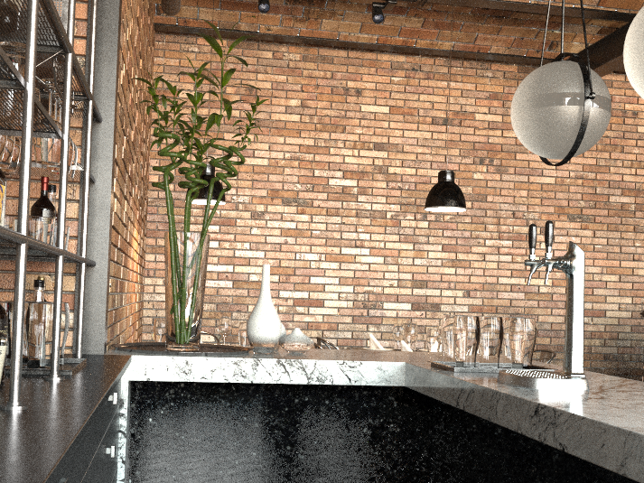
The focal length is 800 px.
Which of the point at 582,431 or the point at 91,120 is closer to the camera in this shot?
the point at 582,431

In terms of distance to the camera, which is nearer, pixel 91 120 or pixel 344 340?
pixel 91 120

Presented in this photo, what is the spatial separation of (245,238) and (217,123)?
12.9ft

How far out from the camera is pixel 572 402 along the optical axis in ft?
7.10

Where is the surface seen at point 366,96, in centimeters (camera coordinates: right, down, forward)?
(42, -139, 773)

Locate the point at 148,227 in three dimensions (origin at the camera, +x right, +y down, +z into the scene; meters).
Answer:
(-1.58, -0.13, 7.28)

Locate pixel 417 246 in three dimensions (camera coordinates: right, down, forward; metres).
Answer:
(0.92, 0.05, 7.73)

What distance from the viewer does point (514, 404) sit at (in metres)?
2.27

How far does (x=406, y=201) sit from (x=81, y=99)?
17.0 ft

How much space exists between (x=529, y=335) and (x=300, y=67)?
5074 mm

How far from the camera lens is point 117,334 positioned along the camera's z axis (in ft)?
13.9

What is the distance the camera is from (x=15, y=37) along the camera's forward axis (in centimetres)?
218

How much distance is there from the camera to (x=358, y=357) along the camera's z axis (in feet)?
11.4

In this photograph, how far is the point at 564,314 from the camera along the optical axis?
7960mm

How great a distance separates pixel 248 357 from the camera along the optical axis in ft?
10.6

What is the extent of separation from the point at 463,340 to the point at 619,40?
4844 mm

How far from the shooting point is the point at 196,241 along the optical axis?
3.49 meters

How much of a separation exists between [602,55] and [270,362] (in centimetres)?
522

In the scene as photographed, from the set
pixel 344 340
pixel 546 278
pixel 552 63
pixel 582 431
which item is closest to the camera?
pixel 582 431

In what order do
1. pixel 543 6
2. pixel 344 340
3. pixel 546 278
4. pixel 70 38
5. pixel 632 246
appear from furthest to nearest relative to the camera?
pixel 632 246
pixel 344 340
pixel 543 6
pixel 546 278
pixel 70 38

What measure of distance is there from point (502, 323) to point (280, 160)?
4666 millimetres

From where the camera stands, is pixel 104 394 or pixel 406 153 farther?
pixel 406 153

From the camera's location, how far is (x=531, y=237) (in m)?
2.67
